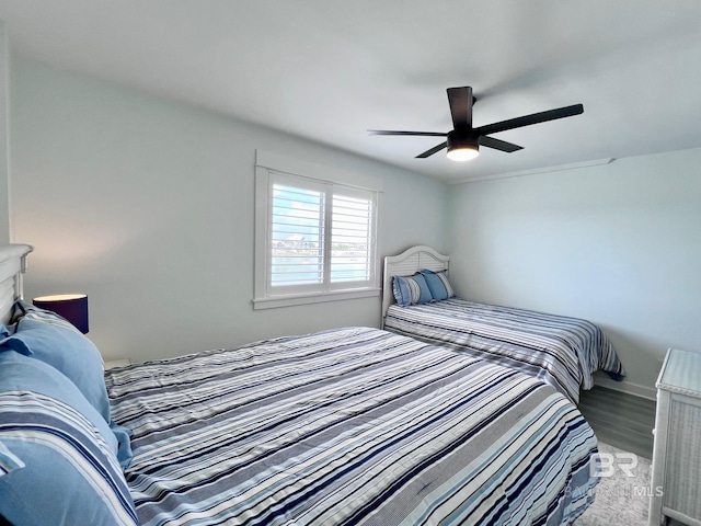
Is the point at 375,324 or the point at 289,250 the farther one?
the point at 375,324

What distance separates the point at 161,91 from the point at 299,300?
1945 millimetres

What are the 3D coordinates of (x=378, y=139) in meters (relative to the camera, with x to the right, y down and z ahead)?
(0.26, -1.15, 2.84)

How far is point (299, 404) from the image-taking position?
1300 mm

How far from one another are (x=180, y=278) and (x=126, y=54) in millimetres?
1407

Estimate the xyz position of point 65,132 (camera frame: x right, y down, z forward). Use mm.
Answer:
(-1731, -794, 1854)

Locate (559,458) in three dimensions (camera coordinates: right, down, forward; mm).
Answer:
(834, 781, 1221)

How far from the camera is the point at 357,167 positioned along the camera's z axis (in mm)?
3389

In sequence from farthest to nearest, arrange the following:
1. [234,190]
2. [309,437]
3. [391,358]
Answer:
[234,190] > [391,358] > [309,437]

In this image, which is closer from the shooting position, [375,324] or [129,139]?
[129,139]

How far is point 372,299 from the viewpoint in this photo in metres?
3.68

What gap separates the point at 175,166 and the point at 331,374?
6.09ft

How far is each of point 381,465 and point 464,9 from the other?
179 cm

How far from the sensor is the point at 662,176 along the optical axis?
300 centimetres

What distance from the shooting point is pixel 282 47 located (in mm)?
1582

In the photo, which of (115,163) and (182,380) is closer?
(182,380)

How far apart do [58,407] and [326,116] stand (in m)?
2.31

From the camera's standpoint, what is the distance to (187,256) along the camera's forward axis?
2.32m

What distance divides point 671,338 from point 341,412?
3.59 meters

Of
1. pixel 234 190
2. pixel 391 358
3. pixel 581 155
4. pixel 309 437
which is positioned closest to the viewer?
pixel 309 437

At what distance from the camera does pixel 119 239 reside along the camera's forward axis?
6.72 ft

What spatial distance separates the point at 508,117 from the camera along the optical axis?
90.7 inches

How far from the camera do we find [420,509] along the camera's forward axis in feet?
2.65
